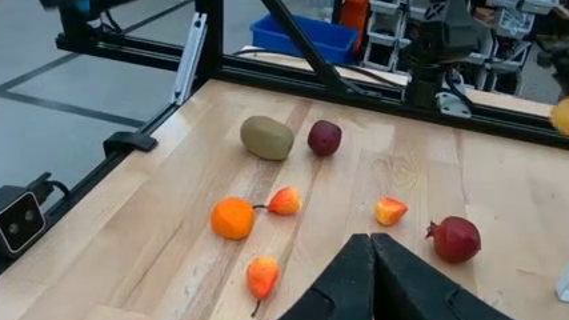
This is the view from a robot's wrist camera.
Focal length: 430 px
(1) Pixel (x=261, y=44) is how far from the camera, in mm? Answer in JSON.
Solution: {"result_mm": 2454}
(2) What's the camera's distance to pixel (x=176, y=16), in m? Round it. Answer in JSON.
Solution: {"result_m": 3.51}
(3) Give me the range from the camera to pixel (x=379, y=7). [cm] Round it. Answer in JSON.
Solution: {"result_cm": 229}
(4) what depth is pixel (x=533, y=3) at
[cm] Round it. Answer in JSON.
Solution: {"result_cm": 190}
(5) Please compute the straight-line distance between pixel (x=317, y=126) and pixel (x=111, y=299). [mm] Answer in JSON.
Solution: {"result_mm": 320}
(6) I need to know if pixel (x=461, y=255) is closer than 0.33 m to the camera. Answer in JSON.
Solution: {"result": false}
